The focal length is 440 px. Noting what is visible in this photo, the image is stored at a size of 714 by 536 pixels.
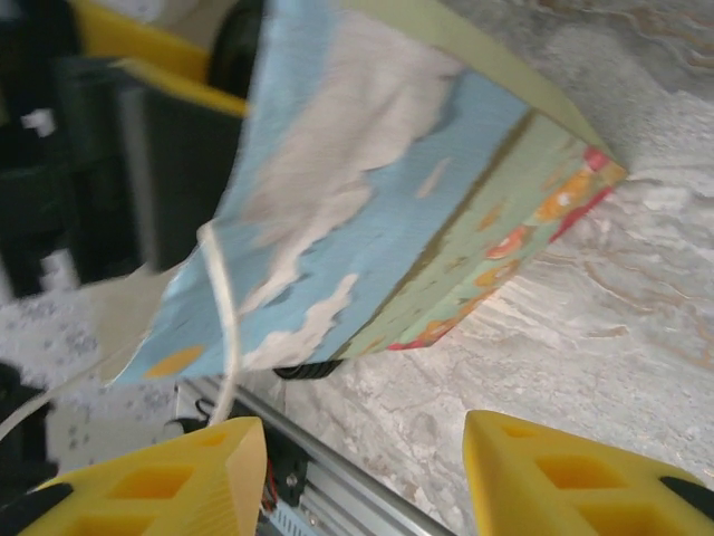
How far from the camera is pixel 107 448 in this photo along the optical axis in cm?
35.1

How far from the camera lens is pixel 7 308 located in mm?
628

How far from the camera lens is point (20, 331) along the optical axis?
64.3cm

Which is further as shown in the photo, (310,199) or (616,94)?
(616,94)

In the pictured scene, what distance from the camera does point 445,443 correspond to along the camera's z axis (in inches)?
14.87

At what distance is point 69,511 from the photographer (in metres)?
0.06

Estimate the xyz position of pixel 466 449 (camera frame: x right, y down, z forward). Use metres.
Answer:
(0.023, 0.038, 0.092)

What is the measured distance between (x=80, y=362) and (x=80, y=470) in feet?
2.52

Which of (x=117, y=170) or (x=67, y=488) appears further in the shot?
(x=117, y=170)

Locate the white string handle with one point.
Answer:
[224, 314]

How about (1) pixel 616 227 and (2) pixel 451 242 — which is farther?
(1) pixel 616 227

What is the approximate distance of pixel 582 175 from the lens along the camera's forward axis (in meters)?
0.25

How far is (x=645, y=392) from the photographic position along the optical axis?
27.2 centimetres

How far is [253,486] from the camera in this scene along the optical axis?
0.09 m

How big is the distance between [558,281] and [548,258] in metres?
0.02

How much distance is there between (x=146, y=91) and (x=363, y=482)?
0.43m

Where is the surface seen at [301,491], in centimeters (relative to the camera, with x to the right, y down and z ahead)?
(-6.8, 26.7, 51.7)

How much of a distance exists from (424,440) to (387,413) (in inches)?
1.91
